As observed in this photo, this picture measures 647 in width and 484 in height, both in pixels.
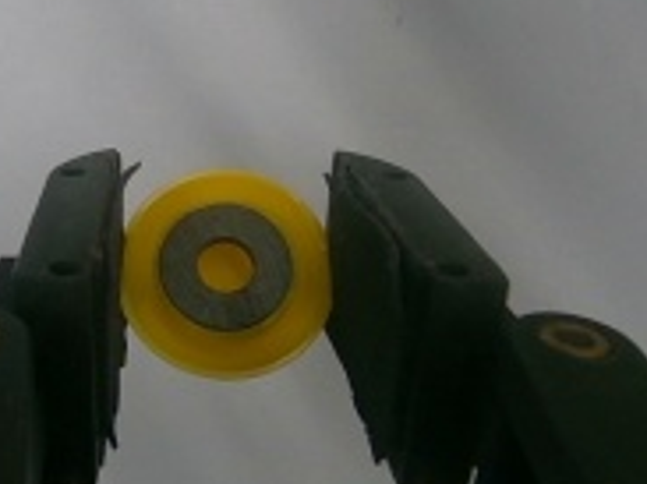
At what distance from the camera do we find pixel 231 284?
0.095m

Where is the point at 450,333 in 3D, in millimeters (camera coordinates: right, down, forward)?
(12, 9, 80)

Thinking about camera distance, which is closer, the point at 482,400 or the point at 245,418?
the point at 482,400

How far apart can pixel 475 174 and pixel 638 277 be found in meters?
0.040

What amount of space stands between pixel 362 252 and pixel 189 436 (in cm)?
8.9

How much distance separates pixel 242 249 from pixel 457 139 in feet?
0.298

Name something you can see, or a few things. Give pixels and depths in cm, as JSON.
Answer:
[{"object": "small yellow disc", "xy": [224, 326], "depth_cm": 9.5}]

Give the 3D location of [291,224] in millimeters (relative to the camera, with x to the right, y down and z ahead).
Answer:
(-4, -2, 98)

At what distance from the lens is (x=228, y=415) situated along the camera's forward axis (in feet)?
0.547

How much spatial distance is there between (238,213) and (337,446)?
0.090 m

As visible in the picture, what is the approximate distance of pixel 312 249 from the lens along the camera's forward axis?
0.099m

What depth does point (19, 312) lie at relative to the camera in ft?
0.241

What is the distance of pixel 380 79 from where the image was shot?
0.561 feet

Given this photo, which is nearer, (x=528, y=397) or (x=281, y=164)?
(x=528, y=397)

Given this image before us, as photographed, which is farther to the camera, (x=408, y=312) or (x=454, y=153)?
(x=454, y=153)

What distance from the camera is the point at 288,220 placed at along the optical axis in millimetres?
97

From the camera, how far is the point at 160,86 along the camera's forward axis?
164 mm

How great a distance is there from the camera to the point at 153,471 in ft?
0.539
